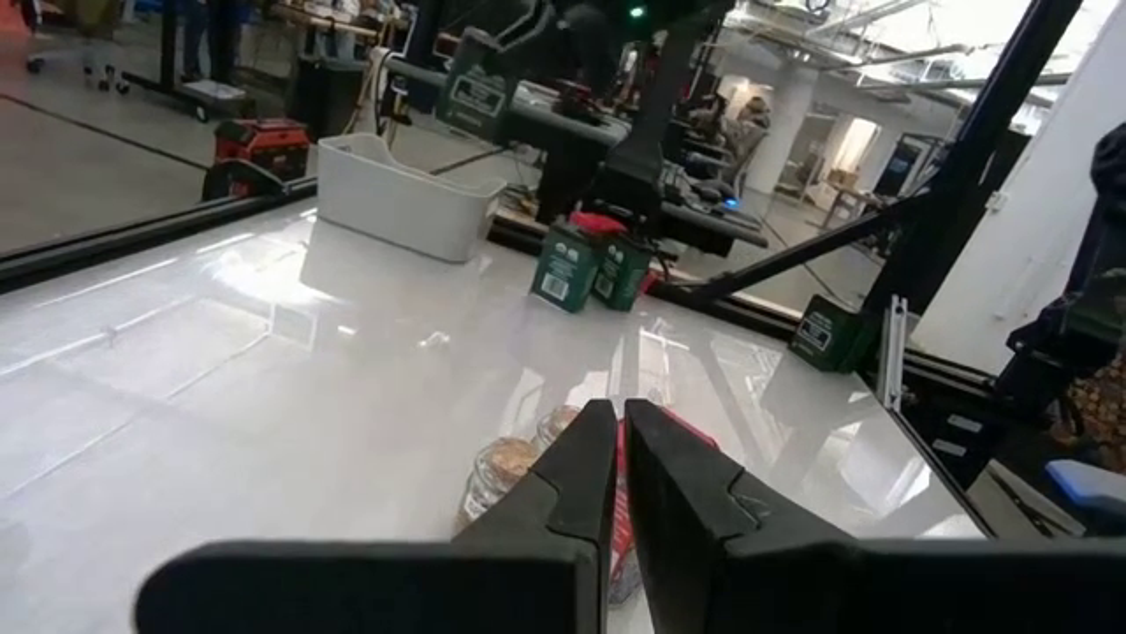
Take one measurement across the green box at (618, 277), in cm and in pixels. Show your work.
Physical size ≈ 7.7 cm
Edge pixels: (606, 304), (634, 243)
Size in pixels = √((634 - 606)² + (304 - 243)²) = 67 px
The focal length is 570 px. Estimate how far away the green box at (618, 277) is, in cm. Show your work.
Distance from the camera = focal length × physical size / size in pixels = 570 × 7.7 / 67 = 65.5 cm
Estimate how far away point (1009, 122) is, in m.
0.625
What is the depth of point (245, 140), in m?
2.544
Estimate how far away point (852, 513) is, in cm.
42.8
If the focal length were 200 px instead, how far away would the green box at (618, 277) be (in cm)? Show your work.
Distance from the camera = focal length × physical size / size in pixels = 200 × 7.7 / 67 = 23.0 cm
